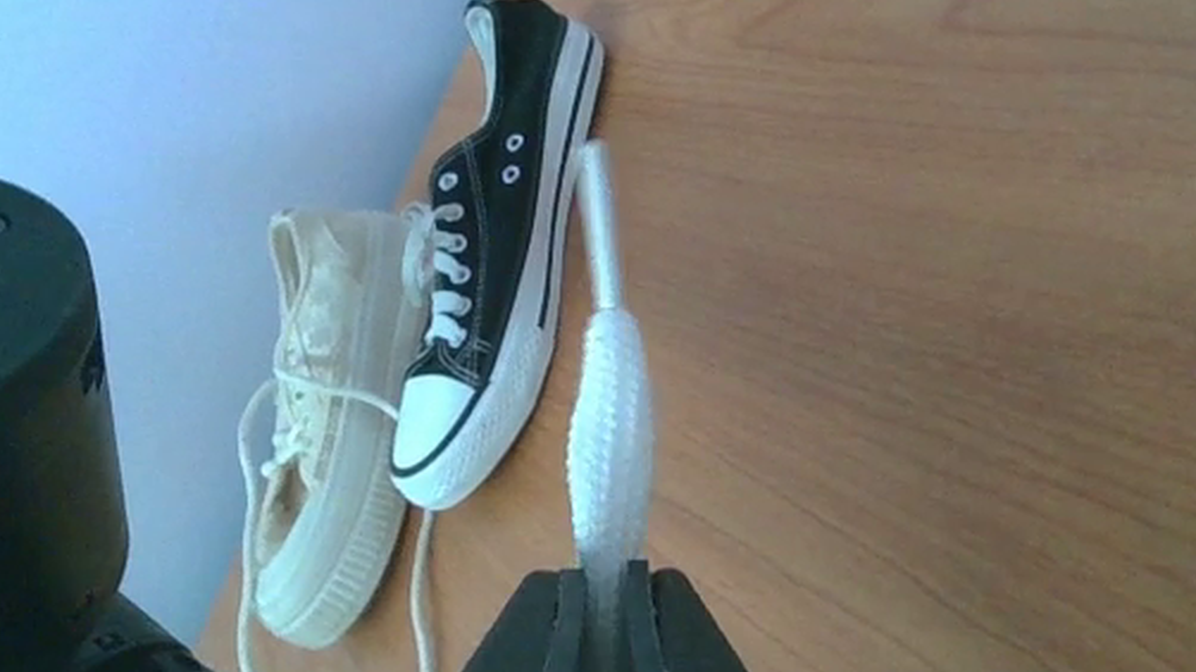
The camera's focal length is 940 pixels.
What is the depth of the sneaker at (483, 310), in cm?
45.4
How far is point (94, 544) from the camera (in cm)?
13.0
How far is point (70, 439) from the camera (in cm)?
11.6
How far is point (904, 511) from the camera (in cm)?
25.3
